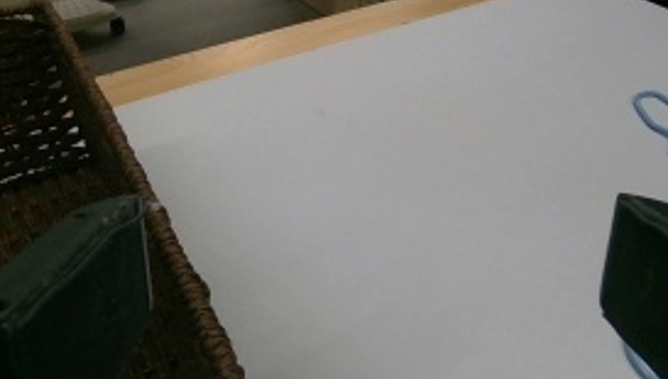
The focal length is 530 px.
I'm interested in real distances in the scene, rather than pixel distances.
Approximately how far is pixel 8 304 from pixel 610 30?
61.8 cm

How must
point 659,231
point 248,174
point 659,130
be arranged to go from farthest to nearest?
point 659,130, point 248,174, point 659,231

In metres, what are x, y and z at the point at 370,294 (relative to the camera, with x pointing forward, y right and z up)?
(0.299, 0.020, -0.059)

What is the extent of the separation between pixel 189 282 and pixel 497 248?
0.227 m

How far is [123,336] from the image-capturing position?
0.275ft

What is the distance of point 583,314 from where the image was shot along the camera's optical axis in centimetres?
29.3

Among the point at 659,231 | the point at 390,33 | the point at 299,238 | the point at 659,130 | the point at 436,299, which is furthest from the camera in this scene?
the point at 390,33

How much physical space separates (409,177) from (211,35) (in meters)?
1.586

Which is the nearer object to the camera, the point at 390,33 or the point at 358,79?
the point at 358,79

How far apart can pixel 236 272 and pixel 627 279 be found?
0.801ft

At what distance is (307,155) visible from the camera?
39.0 cm

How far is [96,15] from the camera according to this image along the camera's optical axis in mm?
1688

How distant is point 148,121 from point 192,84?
8.8cm

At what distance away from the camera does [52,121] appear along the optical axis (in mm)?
344

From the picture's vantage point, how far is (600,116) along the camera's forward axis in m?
0.437

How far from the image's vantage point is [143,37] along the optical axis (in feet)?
5.841

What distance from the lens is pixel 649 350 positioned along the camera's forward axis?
0.086 metres

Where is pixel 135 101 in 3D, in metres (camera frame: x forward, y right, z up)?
(0.441, -0.167, 0.074)

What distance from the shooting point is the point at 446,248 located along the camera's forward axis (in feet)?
1.072

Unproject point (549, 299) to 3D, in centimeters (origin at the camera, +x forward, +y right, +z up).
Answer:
(30.0, 12.0, -6.2)

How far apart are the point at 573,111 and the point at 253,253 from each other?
0.961 ft

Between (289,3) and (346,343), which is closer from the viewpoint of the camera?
(346,343)

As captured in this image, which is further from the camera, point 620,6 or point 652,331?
point 620,6
